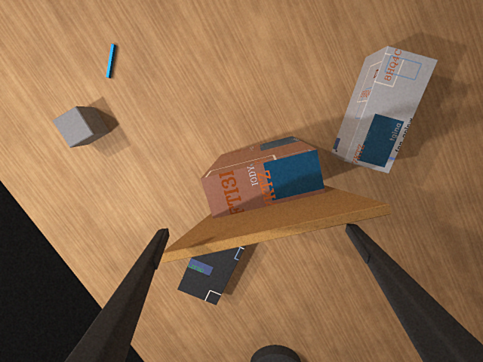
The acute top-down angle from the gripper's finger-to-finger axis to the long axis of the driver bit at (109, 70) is 71°.
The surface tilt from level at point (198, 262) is 0°.
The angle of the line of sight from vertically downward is 15°.
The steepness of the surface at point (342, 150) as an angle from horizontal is 90°.
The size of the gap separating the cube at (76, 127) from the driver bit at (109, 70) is 4 centimeters.
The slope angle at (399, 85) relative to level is 0°.
